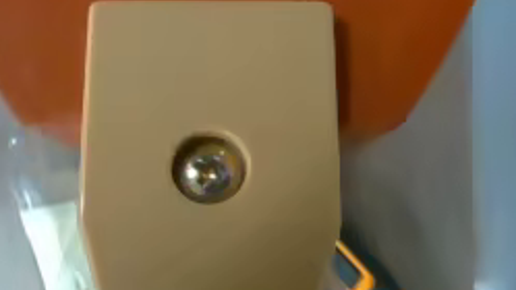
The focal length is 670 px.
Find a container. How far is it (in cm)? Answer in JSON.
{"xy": [504, 197], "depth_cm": 24.8}
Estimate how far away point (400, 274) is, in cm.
25.9
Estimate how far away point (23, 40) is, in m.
0.079
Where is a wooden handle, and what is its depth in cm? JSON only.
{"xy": [204, 69], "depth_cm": 7.3}
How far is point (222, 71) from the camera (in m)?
0.073
